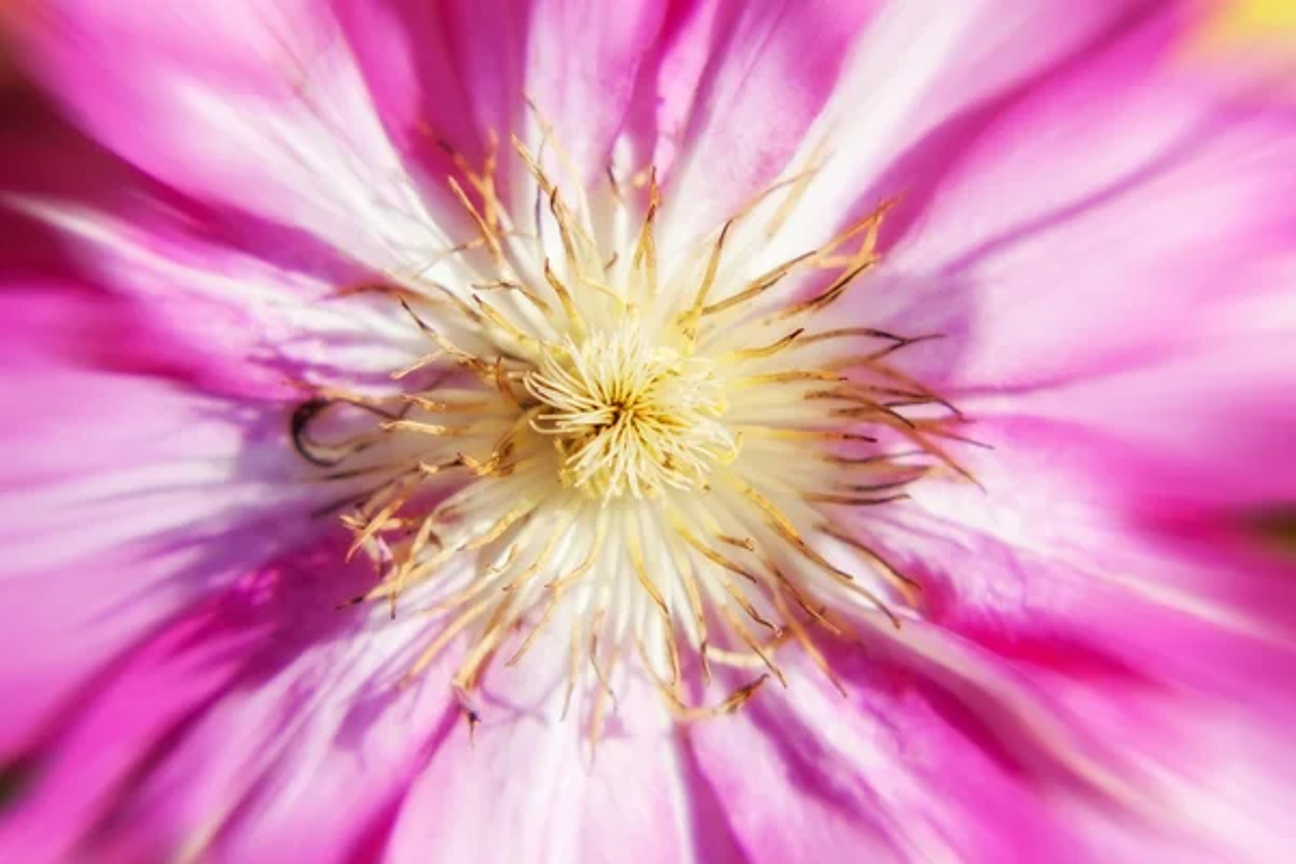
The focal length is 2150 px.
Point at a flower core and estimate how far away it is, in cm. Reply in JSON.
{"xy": [631, 415], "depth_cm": 11.6}
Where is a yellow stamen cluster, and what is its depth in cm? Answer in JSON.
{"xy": [631, 441], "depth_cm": 11.6}
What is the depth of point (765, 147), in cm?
11.1
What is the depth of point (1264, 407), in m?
0.11
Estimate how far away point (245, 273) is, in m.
0.11
